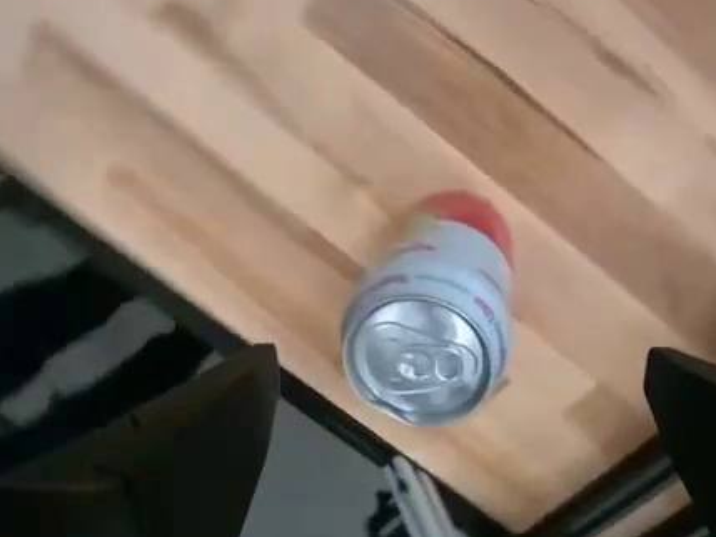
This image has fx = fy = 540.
- nearer item, the surface at (471, 284) vs the surface at (319, 87): the surface at (471, 284)
- estimated 3D distance, the surface at (529, 90) to the surface at (456, 134): 4 centimetres
- the surface at (529, 90) camera depth: 26 centimetres
- camera-to-surface at (224, 42) distance: 29 centimetres
